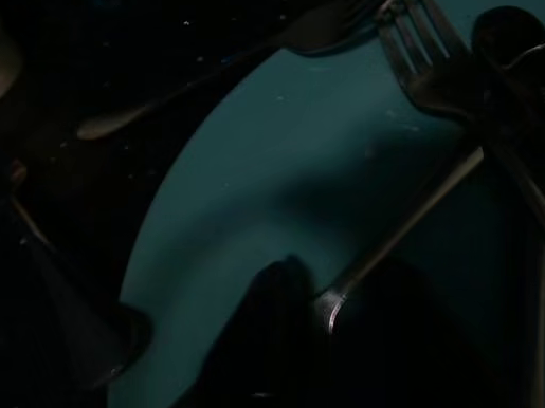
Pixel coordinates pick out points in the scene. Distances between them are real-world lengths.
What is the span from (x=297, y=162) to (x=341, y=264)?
3.2 cm

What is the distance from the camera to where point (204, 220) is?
4.72 inches

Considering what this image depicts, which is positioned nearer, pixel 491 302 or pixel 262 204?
pixel 491 302

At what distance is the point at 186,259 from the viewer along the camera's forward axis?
0.118 metres

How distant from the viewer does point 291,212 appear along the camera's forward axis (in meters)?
0.116

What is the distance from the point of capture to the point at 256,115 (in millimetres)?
124

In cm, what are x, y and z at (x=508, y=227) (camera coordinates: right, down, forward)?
(5.3, 0.5, 9.3)

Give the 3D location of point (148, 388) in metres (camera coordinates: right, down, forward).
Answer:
(-0.030, 0.045, 0.108)

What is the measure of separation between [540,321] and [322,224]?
0.175 ft

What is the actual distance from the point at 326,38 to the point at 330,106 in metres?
0.021

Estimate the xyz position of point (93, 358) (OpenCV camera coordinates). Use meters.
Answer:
(-0.047, 0.041, 0.117)

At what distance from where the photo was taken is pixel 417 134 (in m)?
0.110

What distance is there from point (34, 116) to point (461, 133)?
208 mm

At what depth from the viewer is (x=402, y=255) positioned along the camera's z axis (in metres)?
0.101

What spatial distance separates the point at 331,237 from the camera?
110mm

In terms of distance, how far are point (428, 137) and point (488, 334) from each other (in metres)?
0.050

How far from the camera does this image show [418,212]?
103mm

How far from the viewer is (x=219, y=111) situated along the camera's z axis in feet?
0.417

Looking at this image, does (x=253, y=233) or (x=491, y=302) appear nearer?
(x=491, y=302)

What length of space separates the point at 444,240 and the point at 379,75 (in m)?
0.049
